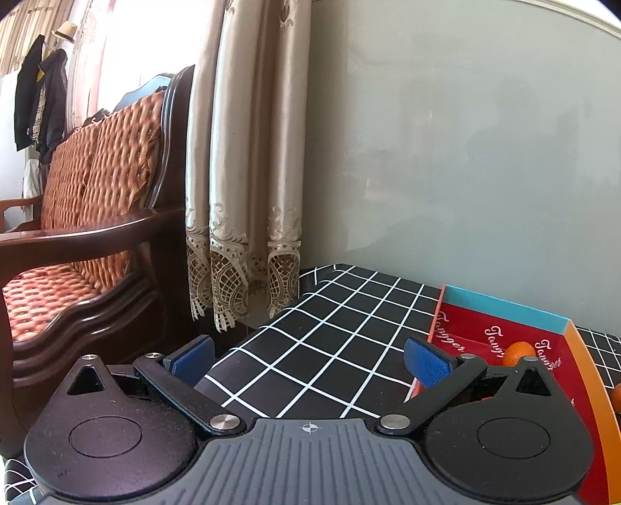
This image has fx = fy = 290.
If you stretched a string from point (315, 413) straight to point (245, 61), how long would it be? About 0.480 m.
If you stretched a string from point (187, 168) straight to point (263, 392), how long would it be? About 0.389 m.
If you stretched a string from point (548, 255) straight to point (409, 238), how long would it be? About 0.251 m.
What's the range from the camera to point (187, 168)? About 0.441 m.
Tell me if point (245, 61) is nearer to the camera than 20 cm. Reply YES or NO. NO.
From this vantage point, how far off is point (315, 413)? About 0.201 m.
